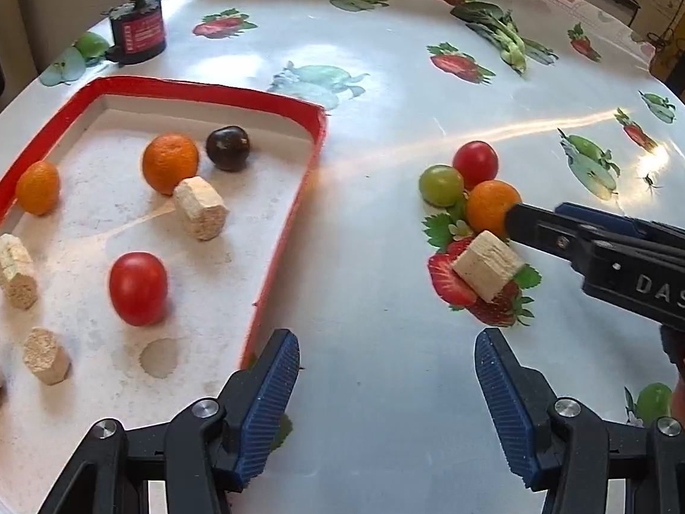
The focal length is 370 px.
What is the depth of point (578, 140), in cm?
33.4
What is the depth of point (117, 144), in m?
0.207
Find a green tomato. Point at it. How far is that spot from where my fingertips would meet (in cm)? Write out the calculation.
Where the fingertips would meet: pixel (385, 336), depth ~ 13.1 cm
Green tomato: pixel (442, 183), depth ~ 22.0 cm
Forward = object depth - fingertip depth = 22.0 - 13.1 = 8.9 cm
Right of the fingertips ~ 3.4 cm
Down from the fingertips ~ -6.9 cm
Total distance = sqrt(forward**2 + right**2 + down**2) = sqrt(8.9**2 + 3.4**2 + (-6.9)**2) = 11.8 cm
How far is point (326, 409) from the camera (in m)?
0.151
